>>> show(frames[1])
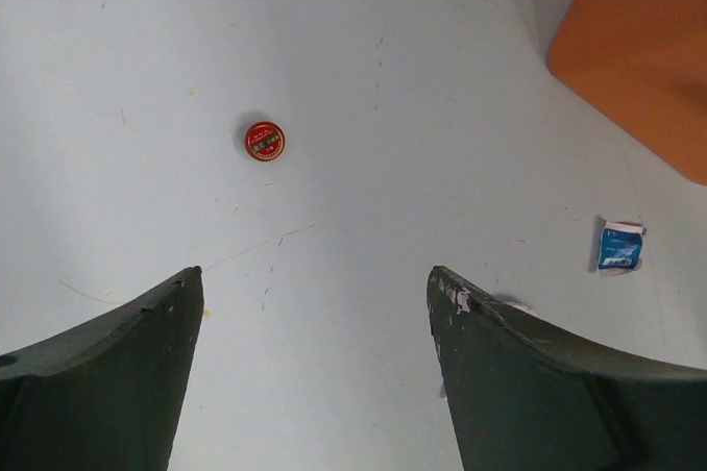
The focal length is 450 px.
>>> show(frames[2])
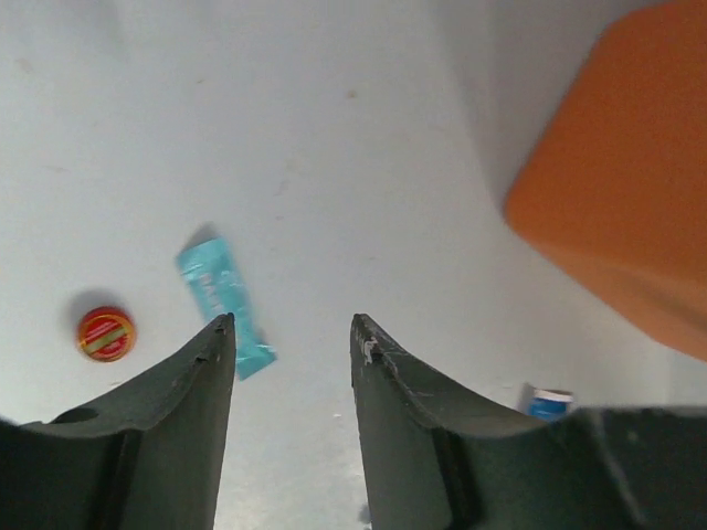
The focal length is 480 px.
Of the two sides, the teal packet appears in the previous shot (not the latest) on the right.
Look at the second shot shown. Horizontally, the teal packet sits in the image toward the left.
